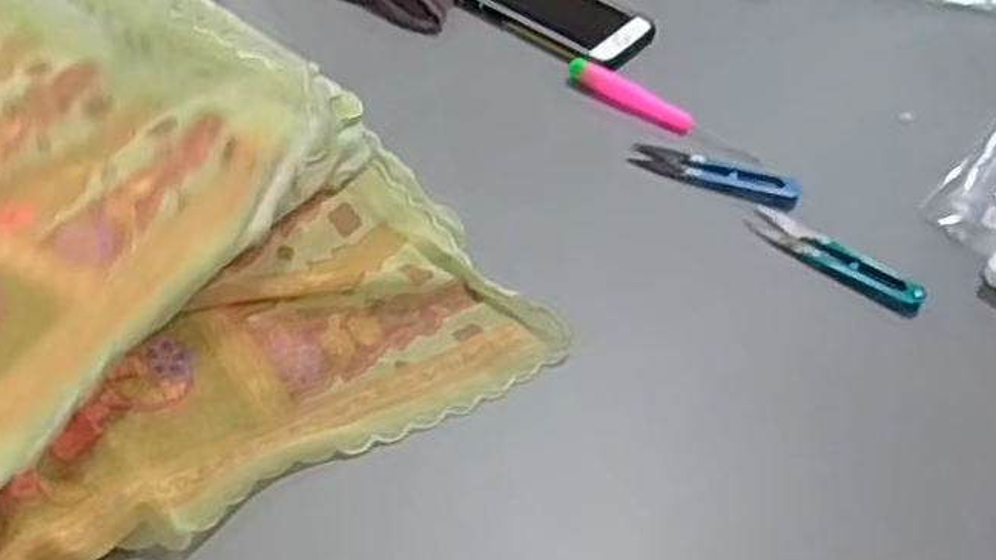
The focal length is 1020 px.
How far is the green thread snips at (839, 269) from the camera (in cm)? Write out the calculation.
Opposite edges: (753, 217), (922, 307)
True span ≈ 11.1 cm
Span in the image = √((922 - 753)² + (307 - 217)²) = 191 px
Depth = focal length · true span / span in the image = 1020 · 11.1 / 191 = 59.3 cm
